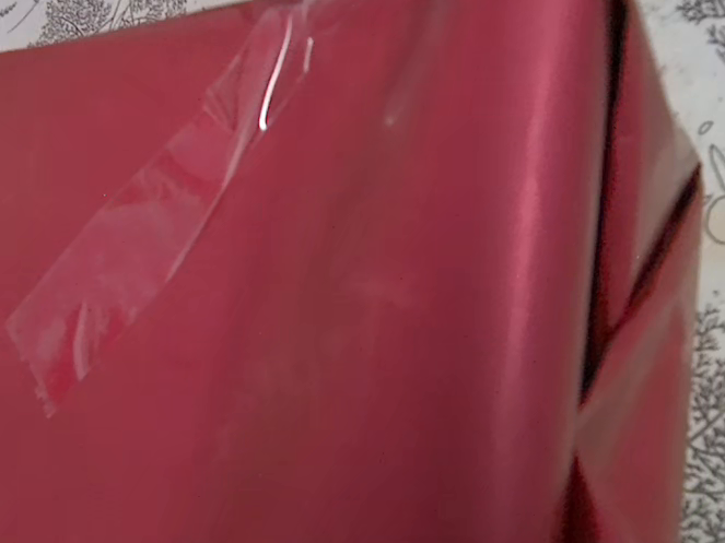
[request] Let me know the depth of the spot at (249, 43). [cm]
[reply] 10.9cm
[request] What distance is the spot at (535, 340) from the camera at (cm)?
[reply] 7.1cm
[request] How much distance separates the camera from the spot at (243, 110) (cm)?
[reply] 10.7cm
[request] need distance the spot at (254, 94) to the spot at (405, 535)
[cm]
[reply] 6.2cm
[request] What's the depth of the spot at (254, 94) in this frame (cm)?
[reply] 10.7cm
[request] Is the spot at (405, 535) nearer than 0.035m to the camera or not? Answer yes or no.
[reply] no
